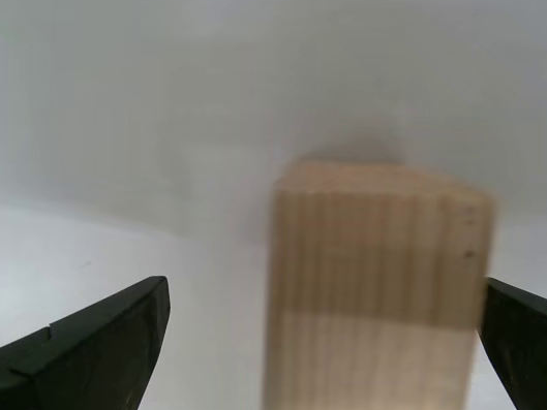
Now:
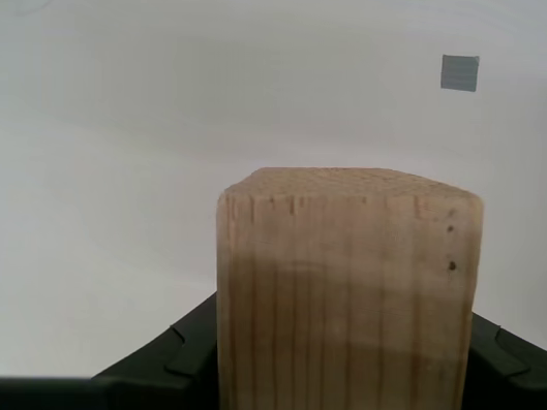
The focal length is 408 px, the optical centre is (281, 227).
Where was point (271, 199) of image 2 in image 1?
moved
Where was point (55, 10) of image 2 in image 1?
out of view
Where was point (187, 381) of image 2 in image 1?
on the gripper
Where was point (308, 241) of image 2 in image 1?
moved
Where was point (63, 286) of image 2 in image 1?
out of view
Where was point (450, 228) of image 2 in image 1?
moved
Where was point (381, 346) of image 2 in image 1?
moved
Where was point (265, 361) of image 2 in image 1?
moved
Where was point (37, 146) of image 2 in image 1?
out of view
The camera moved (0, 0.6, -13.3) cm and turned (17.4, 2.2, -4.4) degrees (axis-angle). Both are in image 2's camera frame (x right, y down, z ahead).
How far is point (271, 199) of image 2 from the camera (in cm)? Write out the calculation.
Same point in image 1: it moved, so can't triangulate
Depth ≈ 6.4 cm
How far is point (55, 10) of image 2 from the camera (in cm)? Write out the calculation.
Same point in image 1: out of view, so can't triangulate
Depth ≈ 28.5 cm
